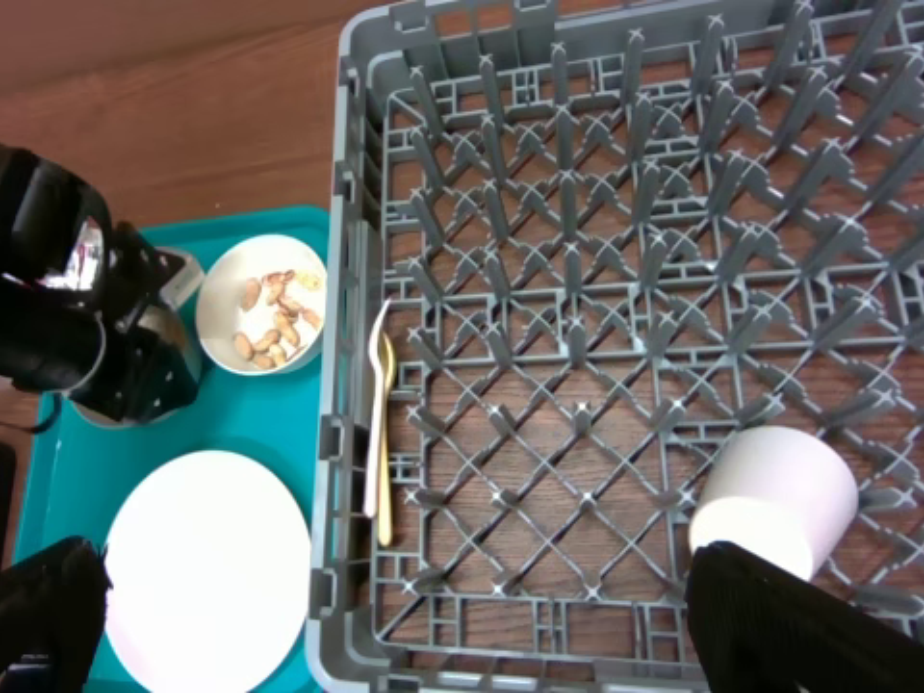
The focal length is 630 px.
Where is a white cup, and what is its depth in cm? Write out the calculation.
Location: (778, 499)
Opposite edges: (707, 481), (852, 517)
Span in pixels = √((852 − 707)² + (517 − 481)²) = 149 px
Physical span ≈ 7.9 cm
Depth = focal length × physical span ÷ span in pixels = 630 × 7.9 ÷ 149 = 33.4 cm
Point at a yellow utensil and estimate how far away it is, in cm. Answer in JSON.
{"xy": [385, 343], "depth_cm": 47.0}
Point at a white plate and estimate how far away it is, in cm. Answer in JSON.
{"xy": [210, 538], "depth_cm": 50.4}
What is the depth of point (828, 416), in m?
0.392
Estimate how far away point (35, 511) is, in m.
0.559
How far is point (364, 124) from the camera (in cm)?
50.9
